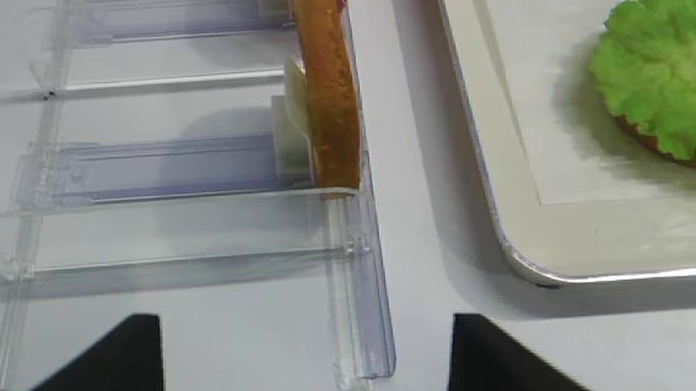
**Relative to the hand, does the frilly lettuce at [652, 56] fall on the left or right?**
right

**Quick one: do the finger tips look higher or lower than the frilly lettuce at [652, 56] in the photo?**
lower

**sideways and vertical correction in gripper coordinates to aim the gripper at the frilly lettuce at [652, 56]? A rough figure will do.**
0.18 m right, then 0.03 m up

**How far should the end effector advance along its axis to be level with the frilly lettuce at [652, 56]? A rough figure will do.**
0.21 m

